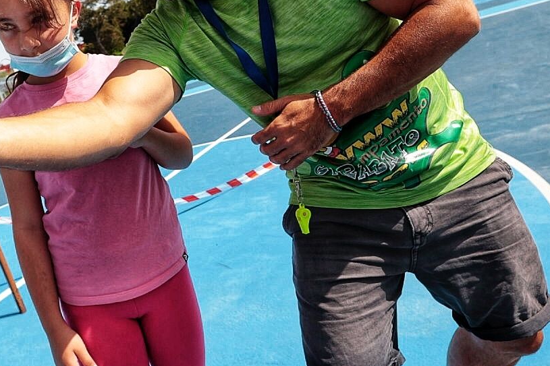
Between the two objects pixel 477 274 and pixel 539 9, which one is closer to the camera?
pixel 477 274

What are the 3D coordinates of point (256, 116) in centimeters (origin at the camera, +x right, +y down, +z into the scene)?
(-7, -24, 201)

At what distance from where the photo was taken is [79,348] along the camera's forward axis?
204 centimetres

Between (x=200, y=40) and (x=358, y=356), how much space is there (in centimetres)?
123

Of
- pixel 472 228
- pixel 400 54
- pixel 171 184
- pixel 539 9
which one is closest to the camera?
pixel 400 54

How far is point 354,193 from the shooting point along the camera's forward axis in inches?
84.9

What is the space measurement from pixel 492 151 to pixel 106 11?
46.5 m

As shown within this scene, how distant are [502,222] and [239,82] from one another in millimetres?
1108

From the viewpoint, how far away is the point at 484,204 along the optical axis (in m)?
2.26

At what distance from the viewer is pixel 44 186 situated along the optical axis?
2.11 meters

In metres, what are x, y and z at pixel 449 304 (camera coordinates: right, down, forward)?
(0.67, 0.47, 2.42)

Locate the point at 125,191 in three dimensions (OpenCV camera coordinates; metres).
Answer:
(-0.57, 0.03, 2.13)

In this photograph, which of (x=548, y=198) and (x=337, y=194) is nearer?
(x=337, y=194)

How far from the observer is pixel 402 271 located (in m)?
2.27

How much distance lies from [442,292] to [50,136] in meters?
1.61

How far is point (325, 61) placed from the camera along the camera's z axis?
205 centimetres

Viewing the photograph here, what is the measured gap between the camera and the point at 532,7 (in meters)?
17.0

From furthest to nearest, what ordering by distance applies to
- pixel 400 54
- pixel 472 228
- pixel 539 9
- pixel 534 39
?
pixel 539 9, pixel 534 39, pixel 472 228, pixel 400 54

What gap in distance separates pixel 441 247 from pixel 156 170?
114 centimetres

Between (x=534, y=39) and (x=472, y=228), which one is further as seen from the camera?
(x=534, y=39)

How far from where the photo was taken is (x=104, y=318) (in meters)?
2.10

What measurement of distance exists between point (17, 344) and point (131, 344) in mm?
3150

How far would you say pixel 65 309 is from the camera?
2.18 m
